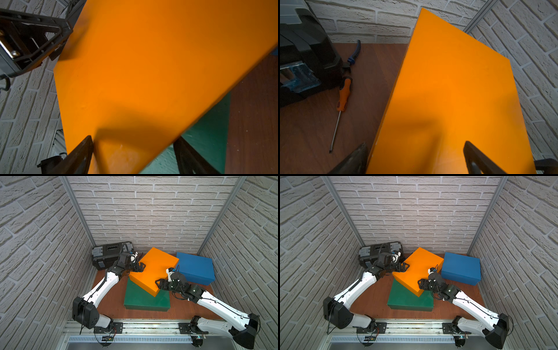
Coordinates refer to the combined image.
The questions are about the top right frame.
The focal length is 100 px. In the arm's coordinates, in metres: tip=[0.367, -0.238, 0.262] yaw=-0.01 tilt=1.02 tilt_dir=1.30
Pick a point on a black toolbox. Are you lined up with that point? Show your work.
Black toolbox: pixel (302, 52)
Going straight down, the gripper lands at: (411, 143)
Error right in the image ≈ -0.173 m
Error up in the image ≈ 0.126 m
Image right, in the arm's axes = (cos(yaw), sin(yaw)) = (cos(-0.01), sin(-0.01)) = (1.000, -0.010)
Image up, in the arm's axes = (-sin(yaw), cos(yaw)) = (0.010, 1.000)
Move = error right × image right + error up × image up = -0.173 × (1.000, -0.010) + 0.126 × (0.010, 1.000) = (-0.172, 0.128) m
Target = tip + move = (0.367, -0.238) + (-0.172, 0.128) = (0.195, -0.110) m
Length of the move = √((-0.172)² + 0.128²) = 0.214 m
Lined up (within 0.02 m)? 0.214 ≥ 0.02, so no
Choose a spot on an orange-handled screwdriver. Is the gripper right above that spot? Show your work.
Orange-handled screwdriver: pixel (343, 96)
Going straight down, the gripper lands at: (411, 143)
Error right in the image ≈ -0.139 m
Error up in the image ≈ 0.116 m
Image right, in the arm's axes = (cos(yaw), sin(yaw)) = (cos(-0.01), sin(-0.01)) = (1.000, -0.010)
Image up, in the arm's axes = (-sin(yaw), cos(yaw)) = (0.010, 1.000)
Move = error right × image right + error up × image up = -0.139 × (1.000, -0.010) + 0.116 × (0.010, 1.000) = (-0.138, 0.117) m
Target = tip + move = (0.367, -0.238) + (-0.138, 0.117) = (0.229, -0.121) m
Length of the move = √((-0.138)² + 0.117²) = 0.181 m
Lined up (within 0.02 m)? 0.181 ≥ 0.02, so no
